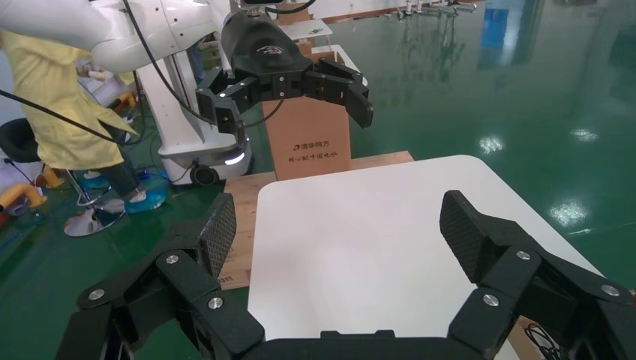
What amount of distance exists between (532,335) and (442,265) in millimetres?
183

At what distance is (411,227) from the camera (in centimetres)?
67.7

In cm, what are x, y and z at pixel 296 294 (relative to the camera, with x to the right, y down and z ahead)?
(-4.0, 18.8, 55.3)

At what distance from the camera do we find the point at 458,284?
553 mm

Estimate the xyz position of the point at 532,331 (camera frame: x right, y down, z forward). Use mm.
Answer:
(281, 197, 429)

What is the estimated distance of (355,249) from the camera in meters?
0.636

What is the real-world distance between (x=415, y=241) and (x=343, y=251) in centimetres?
14.5

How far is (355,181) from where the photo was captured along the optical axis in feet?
2.737

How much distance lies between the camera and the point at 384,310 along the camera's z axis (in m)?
0.517

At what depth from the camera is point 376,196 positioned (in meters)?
0.775

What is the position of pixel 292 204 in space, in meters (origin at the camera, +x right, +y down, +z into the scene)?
(-0.066, 0.049, 0.773)

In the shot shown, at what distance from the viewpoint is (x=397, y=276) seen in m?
0.573

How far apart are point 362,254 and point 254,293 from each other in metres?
0.210

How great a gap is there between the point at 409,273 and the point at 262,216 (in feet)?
1.121

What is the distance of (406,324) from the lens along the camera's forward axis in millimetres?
494

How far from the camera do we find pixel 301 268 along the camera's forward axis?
0.603m
